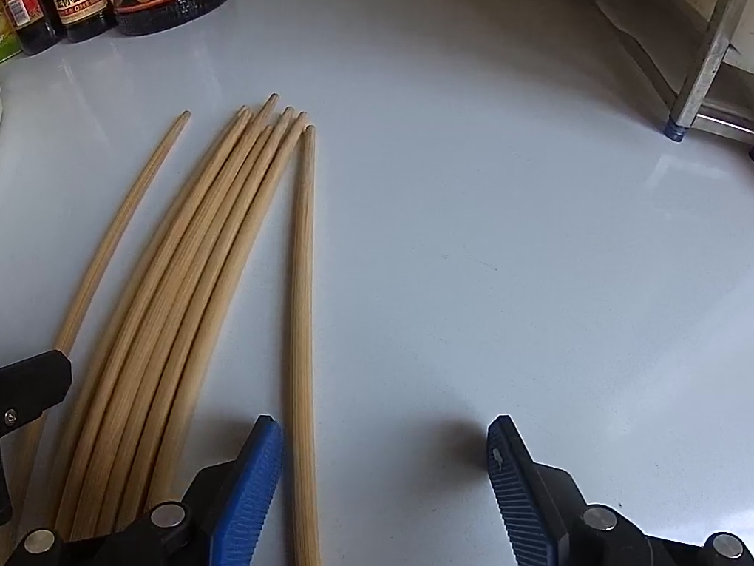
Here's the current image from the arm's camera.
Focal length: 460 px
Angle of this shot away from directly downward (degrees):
33°
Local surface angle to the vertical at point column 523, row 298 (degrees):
90°
